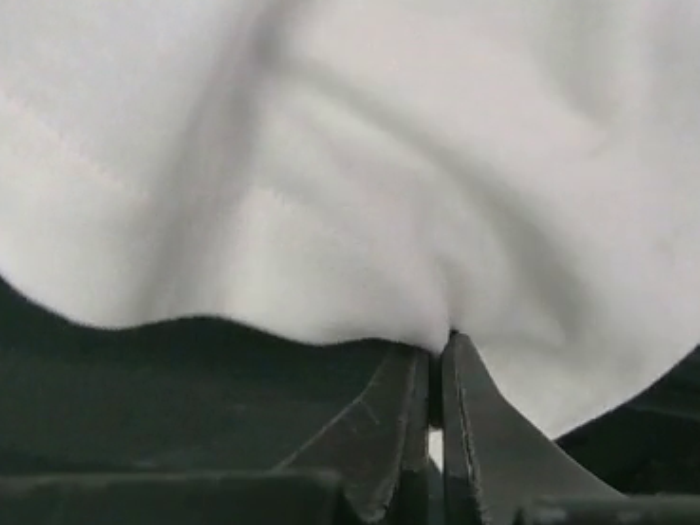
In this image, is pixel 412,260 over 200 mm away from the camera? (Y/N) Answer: N.
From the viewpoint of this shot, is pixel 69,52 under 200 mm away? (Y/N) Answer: Y.
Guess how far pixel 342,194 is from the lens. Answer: 131 mm.
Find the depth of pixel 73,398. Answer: 158 mm.
